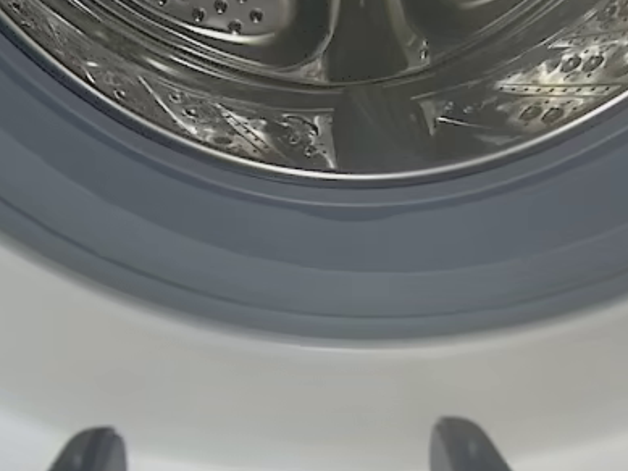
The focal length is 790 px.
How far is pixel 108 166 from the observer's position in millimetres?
239

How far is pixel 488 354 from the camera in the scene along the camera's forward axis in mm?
263

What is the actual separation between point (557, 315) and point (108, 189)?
145 mm

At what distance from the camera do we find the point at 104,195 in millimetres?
220

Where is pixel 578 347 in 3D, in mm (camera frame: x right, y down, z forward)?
(88, 37, 264)

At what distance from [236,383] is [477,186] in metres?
0.11

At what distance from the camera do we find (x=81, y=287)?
0.23 m

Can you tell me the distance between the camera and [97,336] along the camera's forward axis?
0.24 m

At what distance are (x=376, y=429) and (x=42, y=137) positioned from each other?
150mm

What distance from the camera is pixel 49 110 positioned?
0.803ft

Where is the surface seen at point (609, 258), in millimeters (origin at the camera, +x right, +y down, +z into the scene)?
(87, 7, 237)

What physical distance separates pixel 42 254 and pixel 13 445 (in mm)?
76

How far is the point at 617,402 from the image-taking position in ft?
0.91

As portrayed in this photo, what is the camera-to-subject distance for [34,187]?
8.38 inches

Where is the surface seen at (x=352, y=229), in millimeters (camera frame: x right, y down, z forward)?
(12, -2, 256)

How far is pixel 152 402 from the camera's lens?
26.4 centimetres
